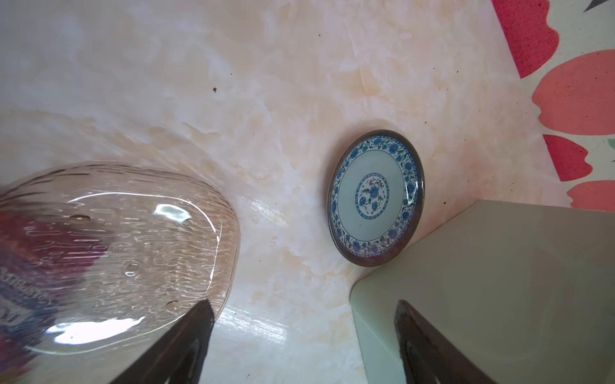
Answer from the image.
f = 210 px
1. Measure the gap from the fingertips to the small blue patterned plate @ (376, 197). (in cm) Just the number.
20.4
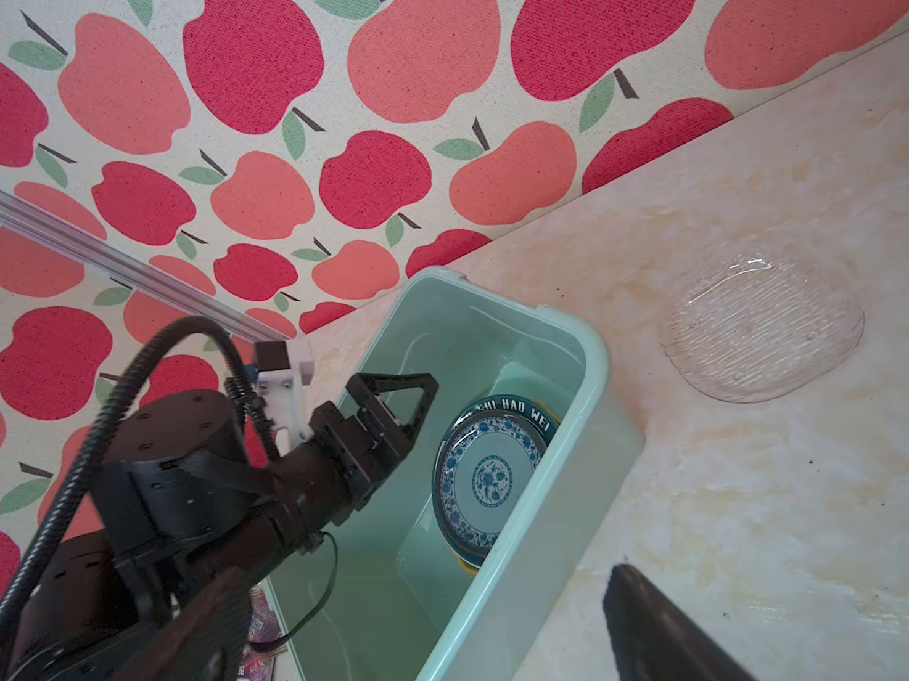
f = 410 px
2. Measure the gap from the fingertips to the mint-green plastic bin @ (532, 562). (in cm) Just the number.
26.6
